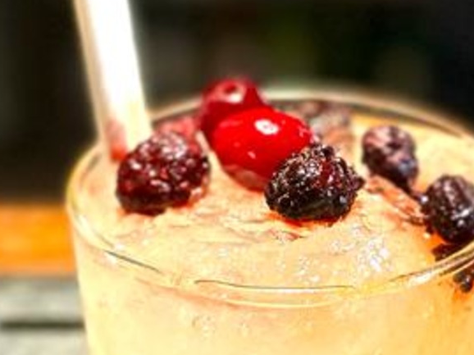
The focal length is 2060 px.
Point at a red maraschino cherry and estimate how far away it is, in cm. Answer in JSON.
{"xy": [257, 143], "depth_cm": 40.7}
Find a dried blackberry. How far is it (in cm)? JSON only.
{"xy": [312, 185], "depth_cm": 39.1}
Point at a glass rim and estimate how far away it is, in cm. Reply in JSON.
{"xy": [308, 291], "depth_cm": 38.2}
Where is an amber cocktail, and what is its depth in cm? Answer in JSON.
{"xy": [289, 338], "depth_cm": 38.7}
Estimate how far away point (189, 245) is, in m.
0.394
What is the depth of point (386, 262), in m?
0.391
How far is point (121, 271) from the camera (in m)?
0.395
